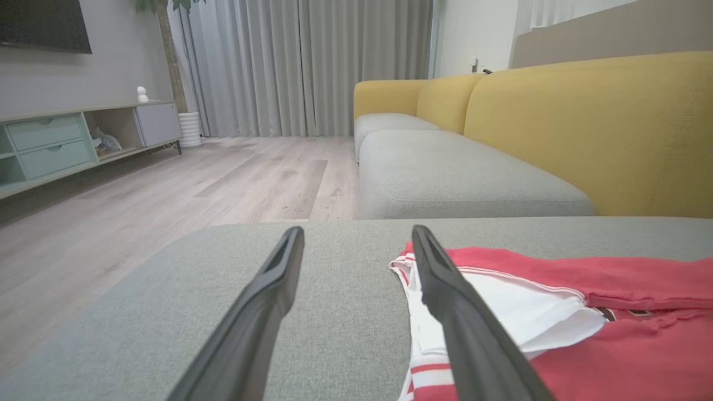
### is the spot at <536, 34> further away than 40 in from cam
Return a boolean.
true

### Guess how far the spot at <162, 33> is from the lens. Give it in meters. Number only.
2.574

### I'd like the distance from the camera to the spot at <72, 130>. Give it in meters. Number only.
1.540

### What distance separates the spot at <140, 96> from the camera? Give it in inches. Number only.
92.3

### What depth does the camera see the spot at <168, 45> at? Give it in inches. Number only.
102.9

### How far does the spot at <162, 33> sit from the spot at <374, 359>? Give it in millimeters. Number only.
3585

